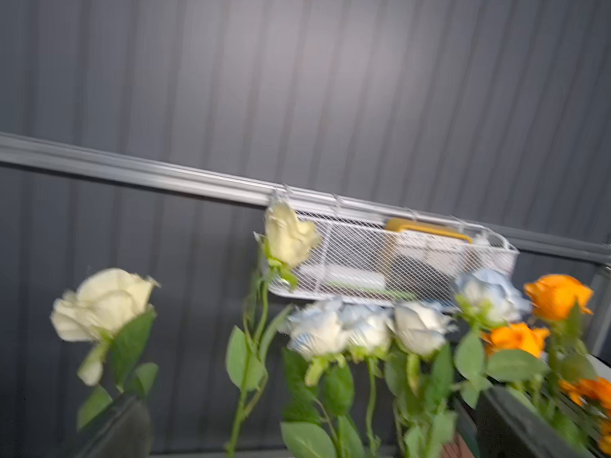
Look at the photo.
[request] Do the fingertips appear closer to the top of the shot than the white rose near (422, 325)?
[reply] No
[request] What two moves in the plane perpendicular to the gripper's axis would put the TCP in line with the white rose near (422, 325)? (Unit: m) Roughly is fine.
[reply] Right by 0.12m and down by 0.17m
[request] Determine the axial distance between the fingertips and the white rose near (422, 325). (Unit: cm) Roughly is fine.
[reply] 20cm
